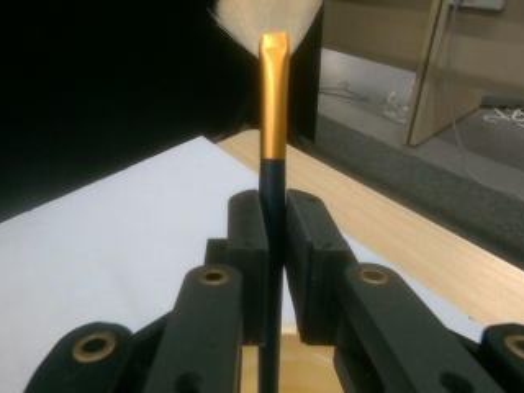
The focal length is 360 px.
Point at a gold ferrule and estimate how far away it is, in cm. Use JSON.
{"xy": [274, 49], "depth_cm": 8.4}
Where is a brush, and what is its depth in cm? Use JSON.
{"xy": [264, 23], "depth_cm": 8.7}
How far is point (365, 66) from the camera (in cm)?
246.5
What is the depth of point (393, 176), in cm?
172.3
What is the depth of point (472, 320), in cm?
27.3
